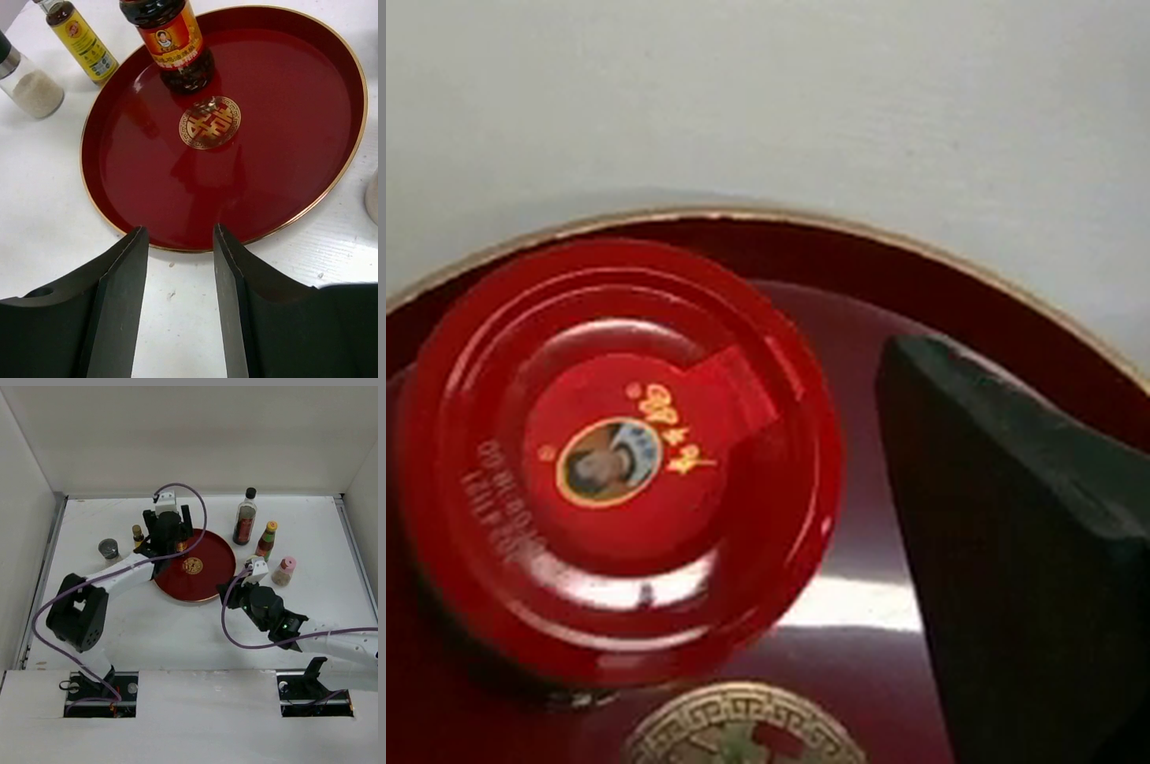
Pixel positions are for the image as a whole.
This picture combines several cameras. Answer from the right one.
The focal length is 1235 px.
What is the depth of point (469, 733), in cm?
28.7
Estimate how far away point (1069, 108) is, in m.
0.379
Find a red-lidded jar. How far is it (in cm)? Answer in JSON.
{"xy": [620, 465], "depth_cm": 17.9}
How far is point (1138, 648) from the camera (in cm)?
8.0
